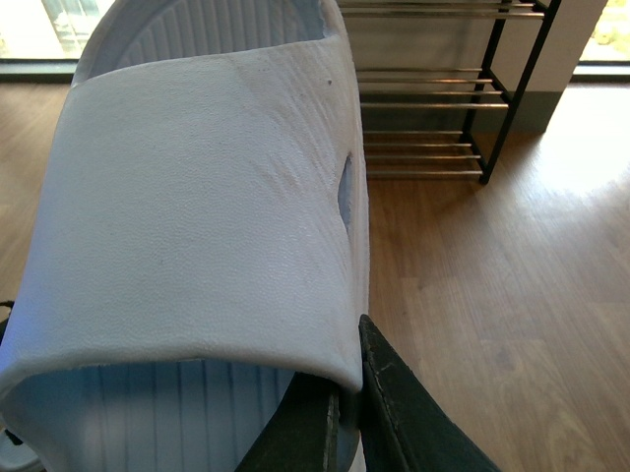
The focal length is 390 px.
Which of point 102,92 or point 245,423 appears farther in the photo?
point 245,423

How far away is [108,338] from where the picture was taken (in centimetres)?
6.2

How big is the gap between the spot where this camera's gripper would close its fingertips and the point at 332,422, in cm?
3.9

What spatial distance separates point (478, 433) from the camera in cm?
51.0

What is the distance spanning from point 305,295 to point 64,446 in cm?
8.0

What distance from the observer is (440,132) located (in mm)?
976

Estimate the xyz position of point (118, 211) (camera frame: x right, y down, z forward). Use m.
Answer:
(-0.036, -0.005, 0.072)

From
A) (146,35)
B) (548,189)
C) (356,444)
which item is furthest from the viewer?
(548,189)

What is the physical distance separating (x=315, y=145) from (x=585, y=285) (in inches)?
30.27

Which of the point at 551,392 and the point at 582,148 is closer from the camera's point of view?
the point at 551,392

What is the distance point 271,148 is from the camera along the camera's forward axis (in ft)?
0.25

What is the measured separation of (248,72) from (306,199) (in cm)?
3.0

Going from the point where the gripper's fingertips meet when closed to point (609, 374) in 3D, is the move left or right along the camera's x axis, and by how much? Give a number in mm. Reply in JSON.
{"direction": "right", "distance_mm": 423}

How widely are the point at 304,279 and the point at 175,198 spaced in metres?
0.03

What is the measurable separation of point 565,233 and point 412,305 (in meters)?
0.38

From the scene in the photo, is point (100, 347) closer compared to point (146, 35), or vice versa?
point (100, 347)

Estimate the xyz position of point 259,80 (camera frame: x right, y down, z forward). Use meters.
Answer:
(-0.012, -0.034, 0.082)

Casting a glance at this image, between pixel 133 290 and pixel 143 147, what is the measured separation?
3.0 cm

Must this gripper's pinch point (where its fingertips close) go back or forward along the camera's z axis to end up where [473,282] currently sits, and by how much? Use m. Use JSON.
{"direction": "forward", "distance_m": 0.584}

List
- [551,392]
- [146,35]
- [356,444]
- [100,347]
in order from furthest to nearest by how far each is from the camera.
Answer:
[551,392] → [146,35] → [356,444] → [100,347]

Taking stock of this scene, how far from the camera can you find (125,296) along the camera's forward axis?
65 mm

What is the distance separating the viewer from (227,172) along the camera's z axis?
7.3 centimetres

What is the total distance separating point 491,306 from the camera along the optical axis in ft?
2.13

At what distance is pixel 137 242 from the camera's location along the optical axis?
0.07 metres

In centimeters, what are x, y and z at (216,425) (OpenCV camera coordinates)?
(-2.9, 5.4, 11.4)

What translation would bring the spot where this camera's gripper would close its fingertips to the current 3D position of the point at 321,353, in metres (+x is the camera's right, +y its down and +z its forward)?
(-0.007, -0.003, -0.032)

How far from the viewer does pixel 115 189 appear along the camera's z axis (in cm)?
7.5
